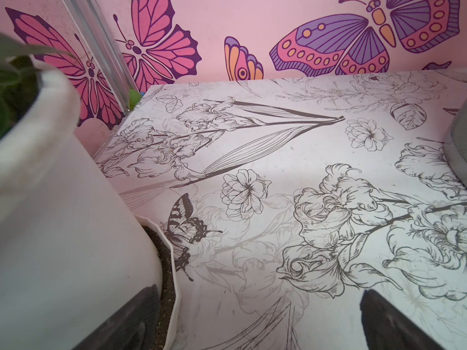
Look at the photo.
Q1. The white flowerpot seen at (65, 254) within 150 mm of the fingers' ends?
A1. Yes

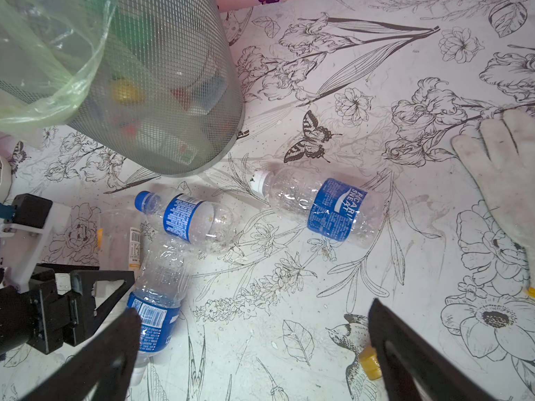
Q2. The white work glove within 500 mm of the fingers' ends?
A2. Yes

